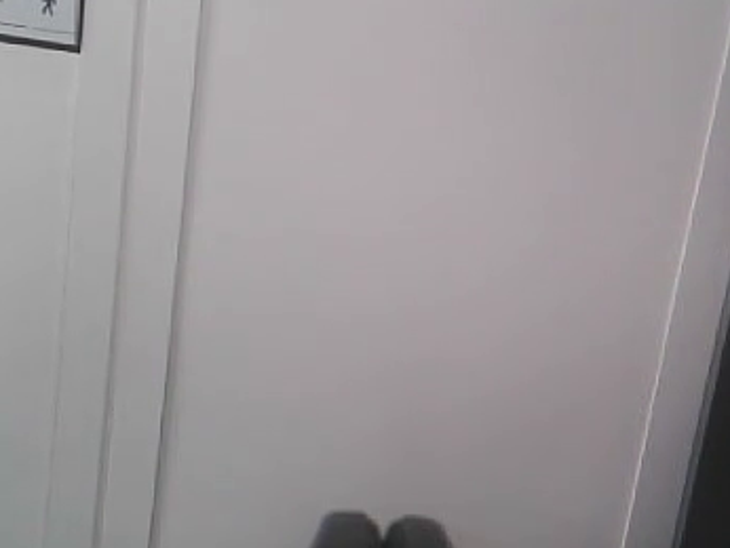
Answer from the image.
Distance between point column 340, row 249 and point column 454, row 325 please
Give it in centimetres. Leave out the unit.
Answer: 13.3
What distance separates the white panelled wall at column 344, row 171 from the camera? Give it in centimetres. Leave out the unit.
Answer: 99.9
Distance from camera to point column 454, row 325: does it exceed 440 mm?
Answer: yes
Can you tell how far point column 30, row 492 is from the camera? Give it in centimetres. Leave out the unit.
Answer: 110.7
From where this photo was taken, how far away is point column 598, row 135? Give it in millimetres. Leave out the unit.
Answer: 959
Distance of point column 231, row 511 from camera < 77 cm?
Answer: no
